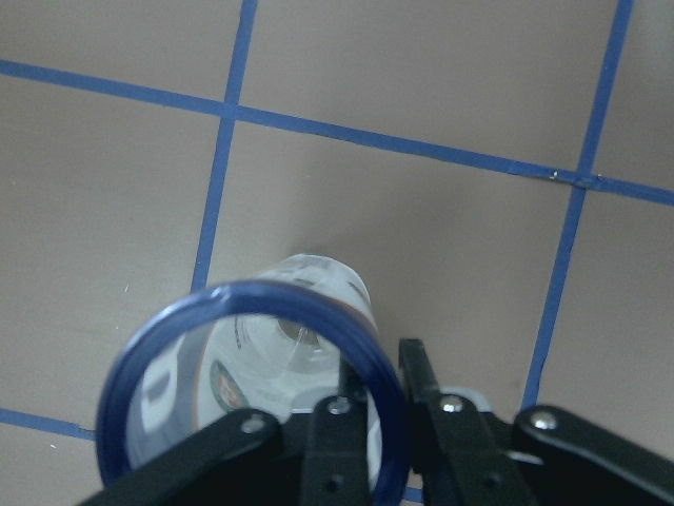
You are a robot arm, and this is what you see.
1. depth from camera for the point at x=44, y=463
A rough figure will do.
Around 34 cm.
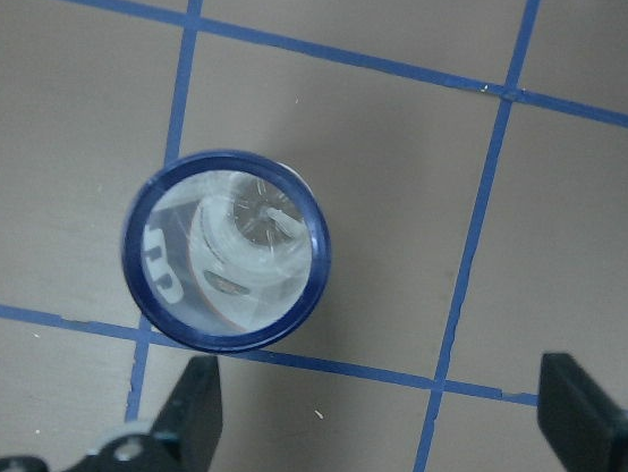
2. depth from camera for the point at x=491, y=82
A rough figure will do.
Around 40 cm.
